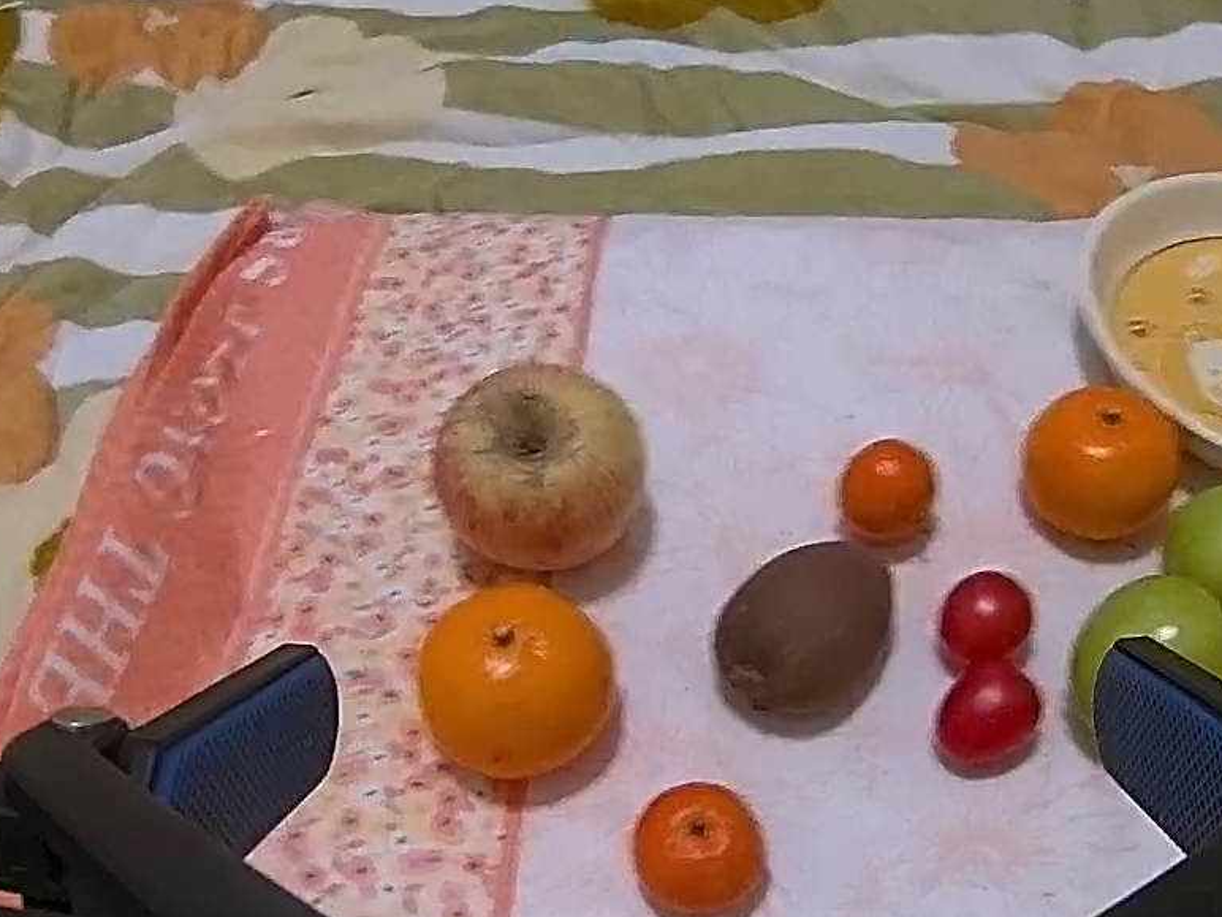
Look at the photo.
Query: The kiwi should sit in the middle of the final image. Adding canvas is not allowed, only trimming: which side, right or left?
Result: Left.
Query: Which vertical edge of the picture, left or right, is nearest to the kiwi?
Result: Right.
